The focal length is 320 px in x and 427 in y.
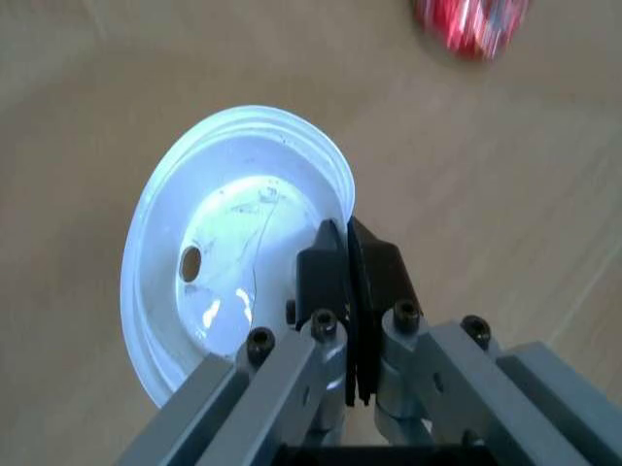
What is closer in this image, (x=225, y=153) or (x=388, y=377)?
(x=388, y=377)

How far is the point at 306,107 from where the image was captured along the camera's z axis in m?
0.214

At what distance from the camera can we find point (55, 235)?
184 millimetres

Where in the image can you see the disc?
[224, 254]

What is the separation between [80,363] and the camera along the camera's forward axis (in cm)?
16.7

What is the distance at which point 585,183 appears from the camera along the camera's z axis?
0.209 m

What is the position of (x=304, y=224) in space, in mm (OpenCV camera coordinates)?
(-2, -4, 152)

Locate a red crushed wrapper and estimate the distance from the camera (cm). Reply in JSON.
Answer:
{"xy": [470, 19], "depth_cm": 20.5}

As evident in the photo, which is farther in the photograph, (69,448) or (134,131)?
(134,131)

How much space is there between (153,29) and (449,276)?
0.784ft

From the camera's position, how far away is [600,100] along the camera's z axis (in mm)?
227

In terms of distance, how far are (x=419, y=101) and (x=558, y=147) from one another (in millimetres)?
99

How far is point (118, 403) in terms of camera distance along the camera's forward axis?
16.3cm

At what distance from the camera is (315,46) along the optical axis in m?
0.227

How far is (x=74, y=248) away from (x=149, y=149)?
0.061 metres

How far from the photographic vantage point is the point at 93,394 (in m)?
0.163

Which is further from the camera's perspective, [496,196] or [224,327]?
[496,196]

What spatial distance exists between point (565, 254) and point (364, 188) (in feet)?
0.425

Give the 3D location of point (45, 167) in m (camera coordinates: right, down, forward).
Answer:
(-0.165, -0.032, 0.194)
